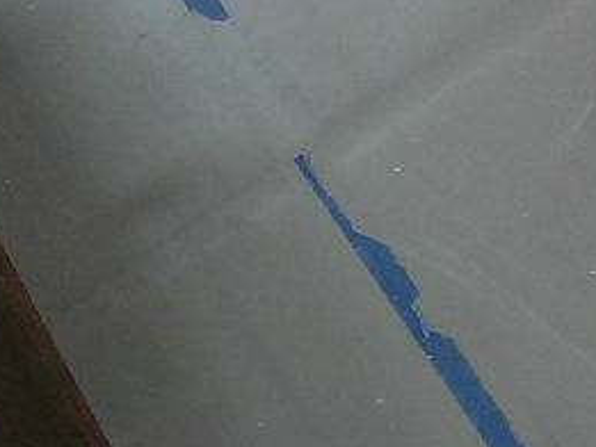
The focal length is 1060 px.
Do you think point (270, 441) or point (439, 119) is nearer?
point (439, 119)

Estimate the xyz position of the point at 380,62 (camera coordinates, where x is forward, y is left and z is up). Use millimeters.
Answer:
(343, -26, 52)

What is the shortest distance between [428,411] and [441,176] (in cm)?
7.8

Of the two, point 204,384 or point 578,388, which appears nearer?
point 578,388

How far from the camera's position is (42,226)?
37.4 centimetres

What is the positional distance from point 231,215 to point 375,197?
0.162ft

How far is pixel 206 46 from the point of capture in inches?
13.90

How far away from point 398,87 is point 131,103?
0.09 m

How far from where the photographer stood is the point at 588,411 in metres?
0.35

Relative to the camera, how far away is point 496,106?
338mm

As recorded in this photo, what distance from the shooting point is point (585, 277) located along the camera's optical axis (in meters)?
0.34

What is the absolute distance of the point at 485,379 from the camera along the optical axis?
1.154ft

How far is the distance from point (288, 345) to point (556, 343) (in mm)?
86

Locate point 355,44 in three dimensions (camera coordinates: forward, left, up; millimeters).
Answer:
(344, -18, 58)

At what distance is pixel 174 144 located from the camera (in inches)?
14.19

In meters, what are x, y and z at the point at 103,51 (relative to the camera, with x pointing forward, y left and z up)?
(0.361, 0.067, 0.060)

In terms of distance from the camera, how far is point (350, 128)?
0.35m

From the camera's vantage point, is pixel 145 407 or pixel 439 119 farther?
pixel 145 407

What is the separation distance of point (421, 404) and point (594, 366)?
2.20 inches

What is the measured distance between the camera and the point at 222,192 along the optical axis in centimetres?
36.0

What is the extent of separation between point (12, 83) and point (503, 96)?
170 mm
